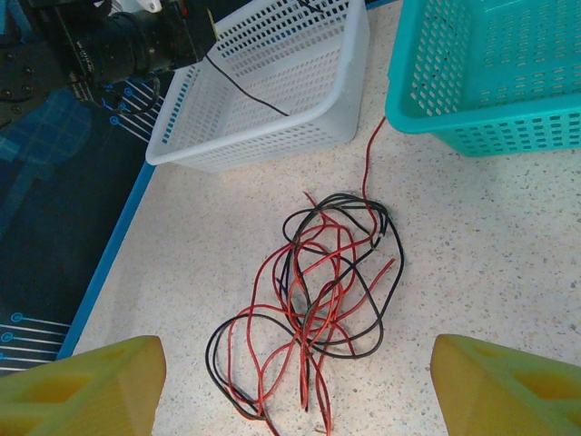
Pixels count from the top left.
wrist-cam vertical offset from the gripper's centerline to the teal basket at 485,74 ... up 1.8 inches
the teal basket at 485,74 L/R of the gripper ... right
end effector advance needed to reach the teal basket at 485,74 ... 13.2 inches
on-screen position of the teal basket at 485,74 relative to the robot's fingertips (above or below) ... above
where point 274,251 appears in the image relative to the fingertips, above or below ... above
